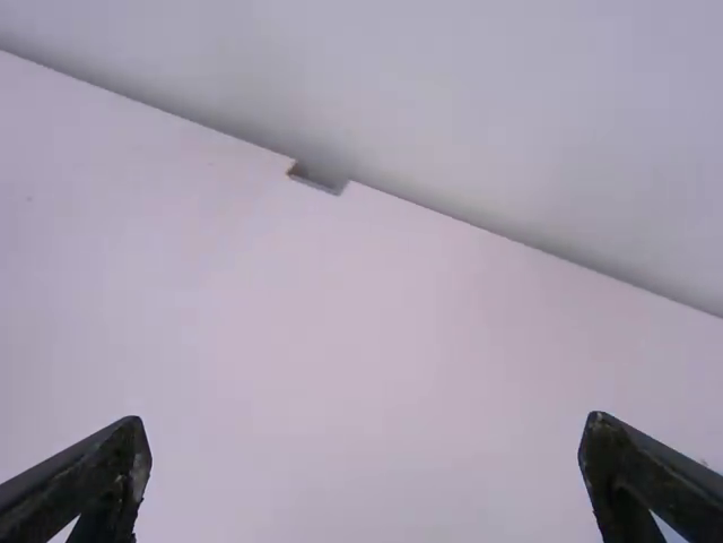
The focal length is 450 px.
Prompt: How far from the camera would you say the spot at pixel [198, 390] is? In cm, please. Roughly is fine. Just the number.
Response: 33

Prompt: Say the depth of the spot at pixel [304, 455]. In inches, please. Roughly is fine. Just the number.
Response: 12

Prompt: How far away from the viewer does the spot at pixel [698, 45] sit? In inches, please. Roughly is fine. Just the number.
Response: 12

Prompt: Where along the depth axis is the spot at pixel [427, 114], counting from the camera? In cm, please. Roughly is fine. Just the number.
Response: 43

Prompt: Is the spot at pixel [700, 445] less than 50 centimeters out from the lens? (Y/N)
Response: Y

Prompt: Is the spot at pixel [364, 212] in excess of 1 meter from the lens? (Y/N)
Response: N

